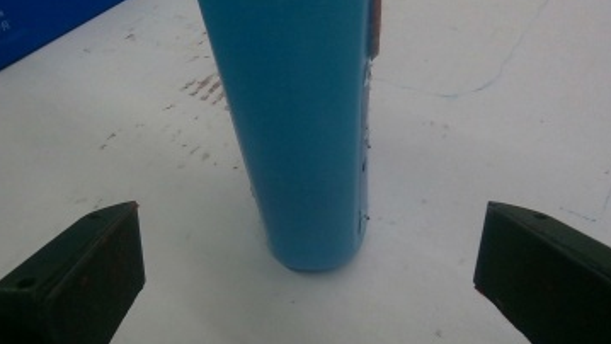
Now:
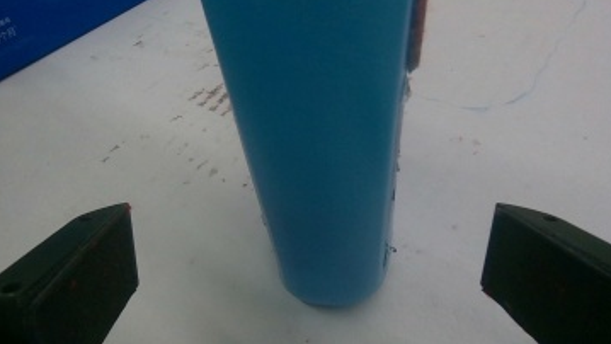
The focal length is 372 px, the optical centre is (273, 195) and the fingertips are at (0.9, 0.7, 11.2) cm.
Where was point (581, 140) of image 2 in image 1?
[538, 123]
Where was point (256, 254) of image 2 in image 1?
[245, 228]
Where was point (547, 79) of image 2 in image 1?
[511, 68]
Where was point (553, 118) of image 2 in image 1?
[515, 104]
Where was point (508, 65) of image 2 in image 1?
[477, 56]
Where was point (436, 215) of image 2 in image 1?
[408, 191]
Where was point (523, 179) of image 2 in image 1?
[486, 158]
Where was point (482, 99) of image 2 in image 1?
[452, 87]
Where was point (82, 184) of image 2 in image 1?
[81, 170]
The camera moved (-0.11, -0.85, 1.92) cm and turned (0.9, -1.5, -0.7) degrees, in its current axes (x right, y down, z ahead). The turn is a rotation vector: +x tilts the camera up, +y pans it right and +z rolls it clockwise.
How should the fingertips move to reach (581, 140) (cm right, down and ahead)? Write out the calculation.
In image 1: (538, 123)
Lens distortion: small
With the camera's turn undone = (538, 123) rotated by (-0.9, 1.5, 0.7) degrees = (553, 131)
Disparity in x = 553 - 581 = -28 px
Pixels from centre = 553 - 273 = 280 px
Depth = (focal length × move right - pixels from centre × move ahead) / disparity = (372 × (-0.11) - 280 × 1.92) / (-28) = (-40.92 - 537.6) / (-28) = -578.52 / (-28) = 20.7 cm
Right of the camera ≈ 17.3 cm
Down from the camera ≈ -3.1 cm
Offset = (right, down, depth) - fingertips = (17.3, -3.1, 20.7) - (0.9, 0.7, 11.2) = (16.4, -3.8, 9.5) cm
Between the fingers? no
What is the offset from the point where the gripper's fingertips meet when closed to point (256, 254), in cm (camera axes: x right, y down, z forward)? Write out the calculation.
In image 1: (245, 228)
Lens distortion: small
With the camera's turn undone = (245, 228) rotated by (-0.9, 1.5, 0.7) degrees = (254, 234)
Disparity in y = 234 - 254 = -20 px
Pixels from centre = 234 - 195 = 39 px
Depth = (focal length × move down - pixels from centre × move ahead) / disparity = (372 × (-0.85) - 39 × 1.92) / (-20) = (-316.2 - 74.88) / (-20) = -391.08 / (-20) = 19.6 cm
Right of the camera = (x - centre x) × depth / focal length = (256 - 273) × 19.6 / 372 = -0.9 cm
Down from the camera = (y - centre y) × depth / focal length = (254 - 195) × 19.6 / 372 = 3.1 cm
Offset = (right, down, depth) - fingertips = (-0.9, 3.1, 19.6) - (0.9, 0.7, 11.2) = (-1.8, 2.4, 8.4) cm
Between the fingers? no
